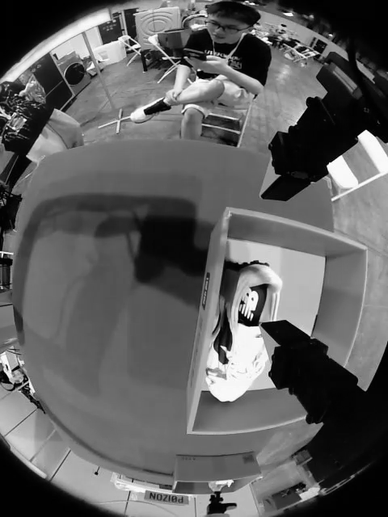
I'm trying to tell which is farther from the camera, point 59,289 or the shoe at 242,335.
Point 59,289
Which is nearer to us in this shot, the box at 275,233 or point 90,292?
The box at 275,233
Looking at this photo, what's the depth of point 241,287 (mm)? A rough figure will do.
~241 mm
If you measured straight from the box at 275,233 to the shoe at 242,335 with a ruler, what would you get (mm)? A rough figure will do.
~169 mm
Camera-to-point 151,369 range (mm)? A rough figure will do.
~320 mm
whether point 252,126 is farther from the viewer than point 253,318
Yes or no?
Yes
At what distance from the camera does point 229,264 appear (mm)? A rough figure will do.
~333 mm
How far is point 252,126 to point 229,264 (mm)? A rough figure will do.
~1640 mm
